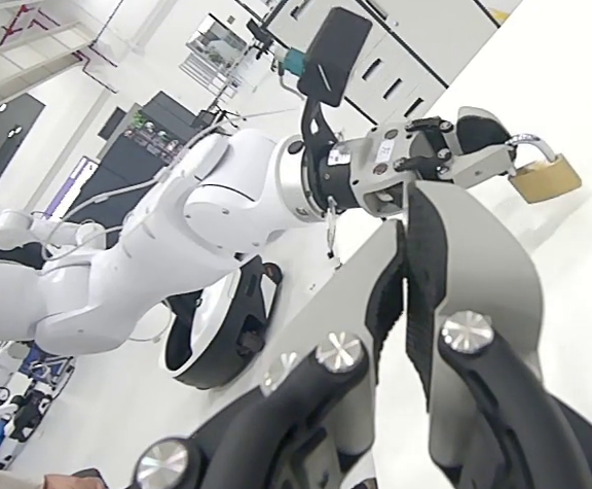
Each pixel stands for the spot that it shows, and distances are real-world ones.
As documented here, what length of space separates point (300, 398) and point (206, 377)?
281.0cm

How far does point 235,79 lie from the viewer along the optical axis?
5.186m

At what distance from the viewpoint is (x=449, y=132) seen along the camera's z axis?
0.351m

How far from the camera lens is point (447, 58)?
2264 mm

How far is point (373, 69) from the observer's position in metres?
2.300

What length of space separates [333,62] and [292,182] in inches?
4.60

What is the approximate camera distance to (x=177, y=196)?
465 mm

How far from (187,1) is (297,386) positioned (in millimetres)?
6453

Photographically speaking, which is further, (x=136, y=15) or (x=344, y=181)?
(x=136, y=15)

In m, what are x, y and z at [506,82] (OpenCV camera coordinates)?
(0.236, -0.180, 0.512)

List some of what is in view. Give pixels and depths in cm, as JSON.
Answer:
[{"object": "silver shackle", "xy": [544, 146], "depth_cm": 31.7}]

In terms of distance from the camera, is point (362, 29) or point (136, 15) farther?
point (136, 15)

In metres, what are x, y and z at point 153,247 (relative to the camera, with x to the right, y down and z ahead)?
(-0.133, 0.002, 0.503)

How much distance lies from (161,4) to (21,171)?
98.01 inches

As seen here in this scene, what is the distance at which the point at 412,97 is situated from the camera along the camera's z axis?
2.369 metres

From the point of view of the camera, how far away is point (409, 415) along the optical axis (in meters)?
0.385

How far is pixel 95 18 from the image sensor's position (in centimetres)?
588.0

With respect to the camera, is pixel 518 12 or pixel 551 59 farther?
pixel 518 12
